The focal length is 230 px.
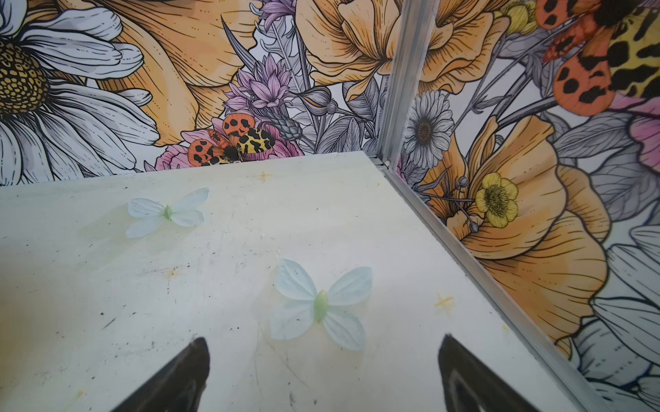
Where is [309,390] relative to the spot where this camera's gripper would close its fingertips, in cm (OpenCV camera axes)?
(-1.3, 7.5, 7.9)

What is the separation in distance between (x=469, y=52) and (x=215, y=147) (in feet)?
1.350

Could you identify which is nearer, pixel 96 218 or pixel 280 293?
pixel 280 293

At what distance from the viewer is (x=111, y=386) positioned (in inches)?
6.77

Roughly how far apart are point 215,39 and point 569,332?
1.768 feet

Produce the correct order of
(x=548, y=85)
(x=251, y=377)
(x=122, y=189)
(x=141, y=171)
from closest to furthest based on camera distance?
(x=251, y=377) < (x=548, y=85) < (x=122, y=189) < (x=141, y=171)

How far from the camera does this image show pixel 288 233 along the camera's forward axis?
0.965 ft

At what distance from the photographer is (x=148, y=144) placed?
0.383 m

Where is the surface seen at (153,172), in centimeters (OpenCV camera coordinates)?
(-28.1, -6.0, 37.7)

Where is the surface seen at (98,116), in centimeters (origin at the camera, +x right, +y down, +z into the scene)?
(-33.6, -13.2, 34.2)

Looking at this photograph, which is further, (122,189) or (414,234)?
(122,189)

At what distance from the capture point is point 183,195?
0.340m

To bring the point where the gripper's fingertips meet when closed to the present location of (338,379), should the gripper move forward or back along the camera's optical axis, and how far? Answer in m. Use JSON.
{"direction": "forward", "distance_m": 0.085}

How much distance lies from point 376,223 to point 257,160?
240mm

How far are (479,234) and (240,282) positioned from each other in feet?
1.059

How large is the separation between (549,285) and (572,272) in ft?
0.092

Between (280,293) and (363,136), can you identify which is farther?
(363,136)

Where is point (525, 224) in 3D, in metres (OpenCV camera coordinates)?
(0.232, 0.013, 0.267)

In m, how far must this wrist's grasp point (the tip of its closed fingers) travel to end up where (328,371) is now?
0.112

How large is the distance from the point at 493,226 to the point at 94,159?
1.987 feet

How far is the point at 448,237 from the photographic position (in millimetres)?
352

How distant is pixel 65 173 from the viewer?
0.372 m

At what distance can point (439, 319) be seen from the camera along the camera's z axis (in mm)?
221

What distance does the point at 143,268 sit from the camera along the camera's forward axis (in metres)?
0.248

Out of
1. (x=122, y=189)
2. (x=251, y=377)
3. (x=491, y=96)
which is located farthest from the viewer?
(x=122, y=189)

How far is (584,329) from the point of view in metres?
0.226

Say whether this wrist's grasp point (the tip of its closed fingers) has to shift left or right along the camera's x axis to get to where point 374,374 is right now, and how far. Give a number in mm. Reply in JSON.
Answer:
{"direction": "right", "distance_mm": 39}
